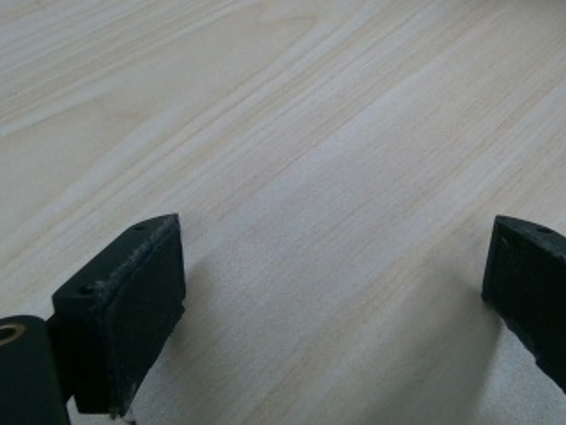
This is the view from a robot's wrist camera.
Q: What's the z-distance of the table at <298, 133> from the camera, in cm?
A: 13.2 centimeters
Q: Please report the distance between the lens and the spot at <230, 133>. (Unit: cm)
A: 13.3 centimeters
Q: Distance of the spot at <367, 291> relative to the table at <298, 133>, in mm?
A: 58 millimeters
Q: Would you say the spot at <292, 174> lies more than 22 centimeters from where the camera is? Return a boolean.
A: false
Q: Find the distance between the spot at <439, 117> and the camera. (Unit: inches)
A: 5.2 inches
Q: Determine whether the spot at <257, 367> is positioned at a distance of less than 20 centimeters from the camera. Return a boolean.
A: true
